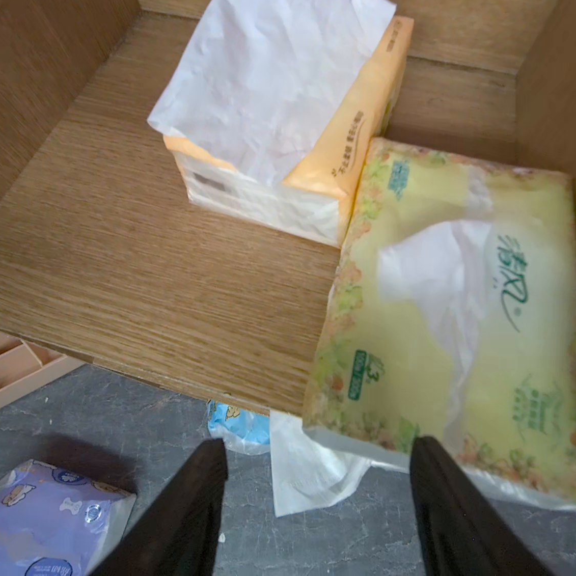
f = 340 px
If this photo were rotated 90 degrees counterclockwise, would the top yellow-green pack at pixel (460, 325) end up below or above the orange-yellow pack at pixel (291, 124)?
=> above
Sweeping your eyes across the image from left to right, which do you reach first, the orange-yellow pack at pixel (291, 124) or the top yellow-green pack at pixel (460, 325)?
=> the orange-yellow pack
